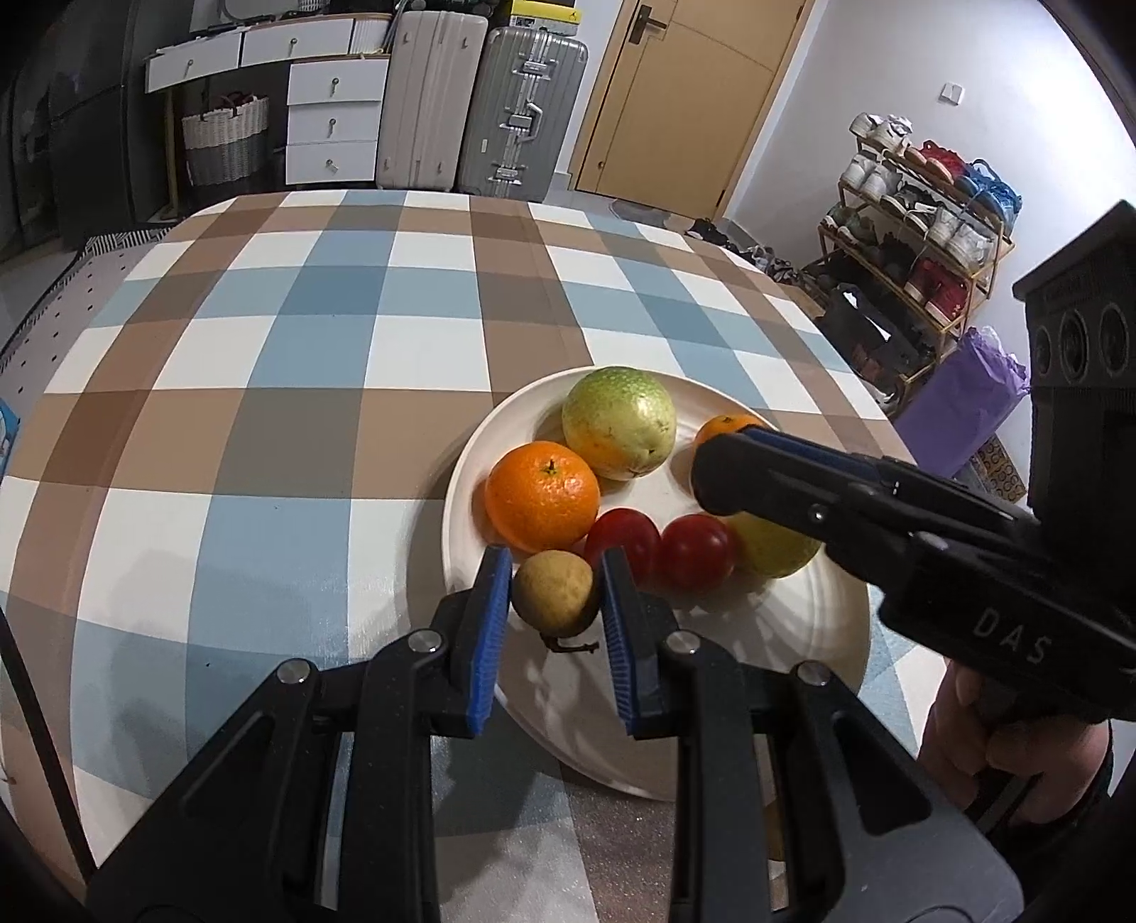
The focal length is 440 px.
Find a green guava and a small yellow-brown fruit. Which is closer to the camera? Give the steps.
Green guava: at (620, 423), depth ≈ 16.6 cm
Small yellow-brown fruit: at (552, 591), depth ≈ 10.7 cm
Comparison: 10.7 < 16.6
Closer to the camera: small yellow-brown fruit
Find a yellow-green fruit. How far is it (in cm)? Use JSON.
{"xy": [774, 549], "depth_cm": 15.5}
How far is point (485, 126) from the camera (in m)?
1.208
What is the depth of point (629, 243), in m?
0.422
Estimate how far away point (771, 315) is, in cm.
40.8
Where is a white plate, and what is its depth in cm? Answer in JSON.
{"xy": [803, 625], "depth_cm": 17.2}
